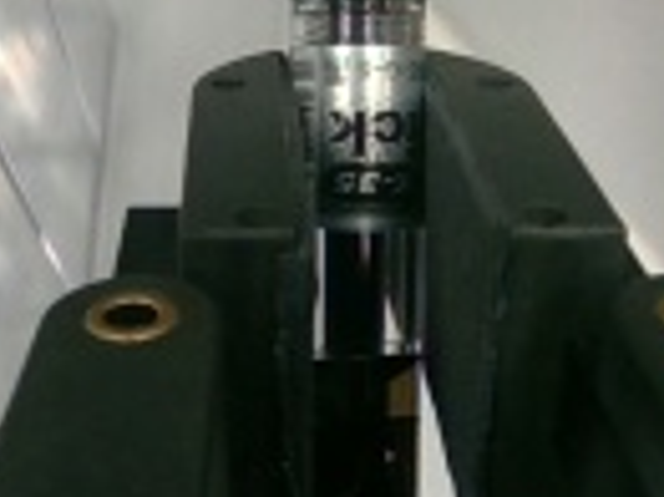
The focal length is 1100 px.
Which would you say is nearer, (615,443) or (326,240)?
(615,443)

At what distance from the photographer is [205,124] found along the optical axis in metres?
0.10

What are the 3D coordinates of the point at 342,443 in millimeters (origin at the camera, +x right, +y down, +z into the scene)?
(1, 17, 100)

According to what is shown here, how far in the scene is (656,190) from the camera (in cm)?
25.4

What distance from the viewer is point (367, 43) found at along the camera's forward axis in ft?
0.35

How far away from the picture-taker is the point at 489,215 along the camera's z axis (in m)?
0.09

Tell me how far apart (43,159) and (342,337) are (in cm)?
11.8

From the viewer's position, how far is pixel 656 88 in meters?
0.27

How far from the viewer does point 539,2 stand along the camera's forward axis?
276 mm

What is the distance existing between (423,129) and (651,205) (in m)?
0.16

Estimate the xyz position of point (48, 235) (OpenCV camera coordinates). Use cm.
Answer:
(-5.4, -0.2, 20.6)

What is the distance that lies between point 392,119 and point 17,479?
0.189 ft

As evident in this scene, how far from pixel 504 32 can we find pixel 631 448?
8.30 inches

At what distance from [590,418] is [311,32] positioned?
0.151 feet

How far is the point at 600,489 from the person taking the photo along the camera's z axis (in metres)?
0.08

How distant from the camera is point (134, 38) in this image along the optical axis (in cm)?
27.4

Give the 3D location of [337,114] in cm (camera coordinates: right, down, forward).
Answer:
(0.0, -1.3, 10.6)

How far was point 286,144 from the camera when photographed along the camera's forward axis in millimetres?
96

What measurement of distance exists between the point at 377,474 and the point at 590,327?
0.091ft
